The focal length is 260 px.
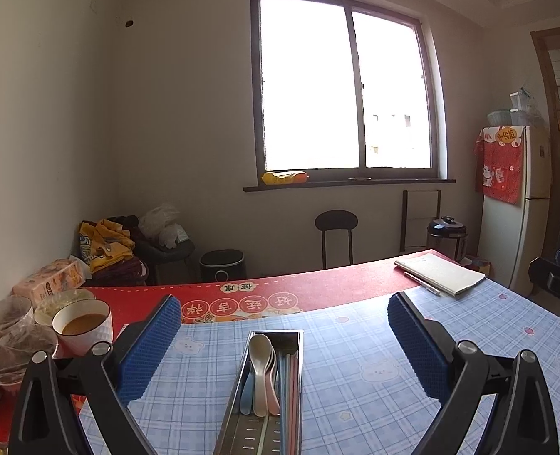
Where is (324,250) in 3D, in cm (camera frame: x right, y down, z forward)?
(25.5, 13.0, 145.0)

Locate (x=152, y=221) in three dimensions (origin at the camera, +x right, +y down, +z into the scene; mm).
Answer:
(-609, -24, 1116)

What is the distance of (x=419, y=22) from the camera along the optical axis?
139.9 cm

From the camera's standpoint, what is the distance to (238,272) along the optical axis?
125.0 cm

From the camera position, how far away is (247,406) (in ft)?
0.973

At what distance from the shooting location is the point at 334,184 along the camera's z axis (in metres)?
1.451

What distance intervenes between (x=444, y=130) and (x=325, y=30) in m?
1.149

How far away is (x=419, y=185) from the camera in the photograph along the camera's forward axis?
5.176 ft

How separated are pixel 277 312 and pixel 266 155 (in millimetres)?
1134

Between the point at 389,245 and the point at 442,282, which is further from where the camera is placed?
the point at 389,245

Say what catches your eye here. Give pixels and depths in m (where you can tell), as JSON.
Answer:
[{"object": "desk", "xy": [368, 394], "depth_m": 0.310}, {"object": "metal tray", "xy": [229, 450]}, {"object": "spoons", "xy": [262, 373], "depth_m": 0.338}, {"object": "full bowl", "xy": [83, 330]}]

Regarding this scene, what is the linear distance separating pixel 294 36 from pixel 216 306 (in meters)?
1.651

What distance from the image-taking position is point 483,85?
1462 mm

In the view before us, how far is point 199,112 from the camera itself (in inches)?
49.09

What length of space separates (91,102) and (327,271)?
1.322 meters

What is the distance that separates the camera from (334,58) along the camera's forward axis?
1427 millimetres

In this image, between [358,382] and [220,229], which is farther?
[220,229]

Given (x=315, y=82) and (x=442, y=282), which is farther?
(x=315, y=82)
